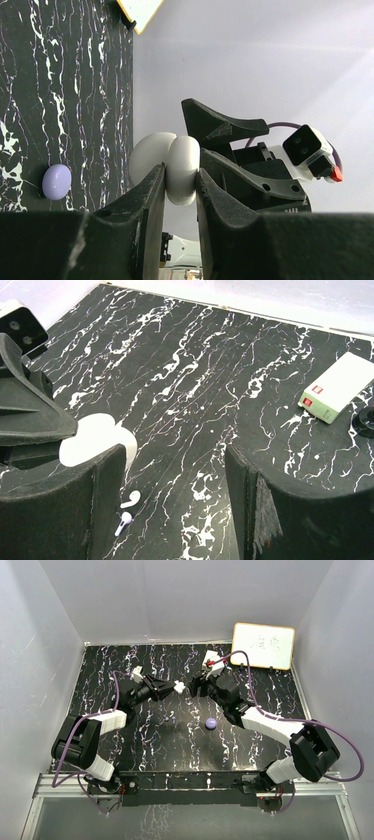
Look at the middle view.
**Question:** hmm, the small white box located at (337, 394)... left of my hand or right?
(a) left
(b) right
**Answer:** b

**Question:** You're trying to reach the purple earbud located at (123, 522). Move left or right?
(a) right
(b) left
**Answer:** b

**Question:** What advance is still needed to bring the fingertips level with the white earbud located at (131, 499)?
(a) 4 cm
(b) 7 cm
(c) 12 cm
(d) 20 cm
**Answer:** a

**Question:** With respect to the gripper, is the white earbud located at (131, 499) located on the left or on the right?
(a) left
(b) right
**Answer:** a

**Question:** how far in front of the tool tip is the small white box located at (337, 394), along the approach
(a) 15 cm
(b) 4 cm
(c) 8 cm
(d) 2 cm
**Answer:** a

